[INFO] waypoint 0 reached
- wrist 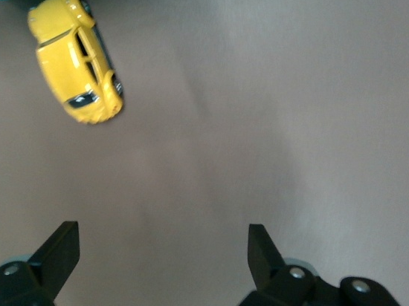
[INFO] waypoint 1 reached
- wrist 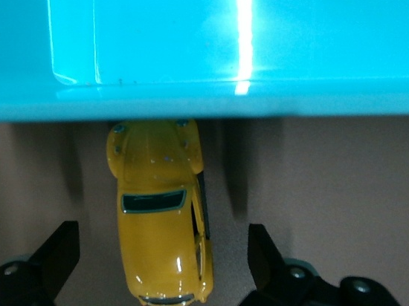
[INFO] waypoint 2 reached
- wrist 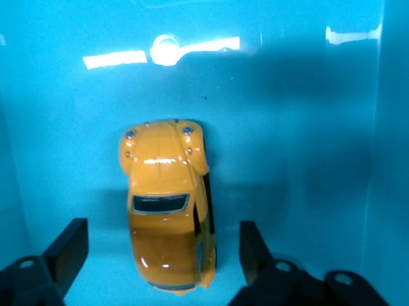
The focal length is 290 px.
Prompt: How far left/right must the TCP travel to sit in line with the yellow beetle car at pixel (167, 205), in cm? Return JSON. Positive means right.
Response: {"right_cm": 0.3}

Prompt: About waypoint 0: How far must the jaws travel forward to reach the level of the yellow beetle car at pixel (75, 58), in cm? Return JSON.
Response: {"result_cm": 6.1}

